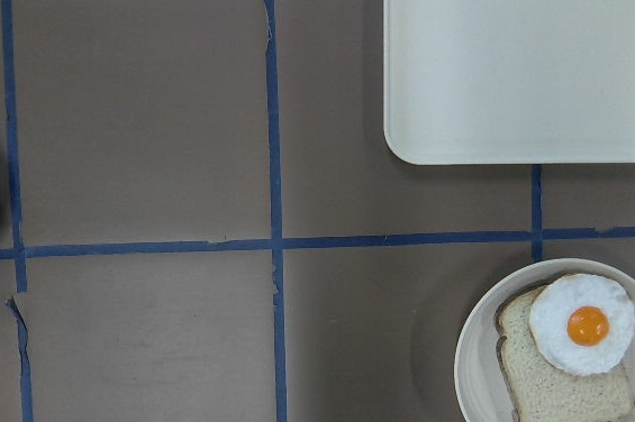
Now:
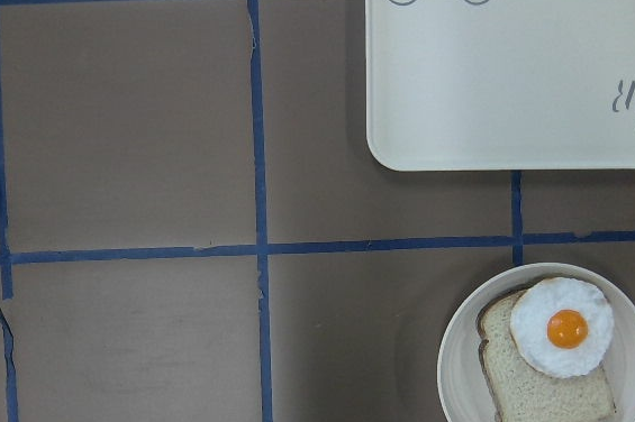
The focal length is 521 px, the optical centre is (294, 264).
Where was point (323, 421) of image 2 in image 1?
[337, 417]
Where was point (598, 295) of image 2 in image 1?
[620, 292]
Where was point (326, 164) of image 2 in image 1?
[342, 157]
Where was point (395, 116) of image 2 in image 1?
[412, 108]
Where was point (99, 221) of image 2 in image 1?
[113, 215]
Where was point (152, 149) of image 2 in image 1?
[166, 142]
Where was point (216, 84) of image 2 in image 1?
[231, 76]
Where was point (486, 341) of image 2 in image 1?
[504, 338]
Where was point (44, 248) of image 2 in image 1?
[58, 242]
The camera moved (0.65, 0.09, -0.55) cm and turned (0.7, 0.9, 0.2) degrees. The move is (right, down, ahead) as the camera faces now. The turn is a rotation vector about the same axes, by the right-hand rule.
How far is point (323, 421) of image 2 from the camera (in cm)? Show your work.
Match in image 1: (337, 417)
Lens distortion: small
Without the rotation = (337, 417) rotated by (-0.7, -0.9, -0.2) degrees = (329, 424)
Shift in x = 329 - 323 = 6 px, too small to triangulate
Depth ~ 50.0 cm
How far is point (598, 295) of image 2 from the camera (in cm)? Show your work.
Match in image 1: (620, 292)
Lens distortion: small
Without the rotation = (620, 292) rotated by (-0.7, -0.9, -0.2) degrees = (609, 297)
Shift in x = 609 - 598 = 11 px
Pixels from centre = 609 - 294 = 315 px
Depth = (focal length * move right - pixels from centre * move ahead) / shift = (521 * 0.65 - 315 * (-0.55)) / 11 = (338.65 - (-173.25)) / 11 = 511.9 / 11 = 46.5 cm
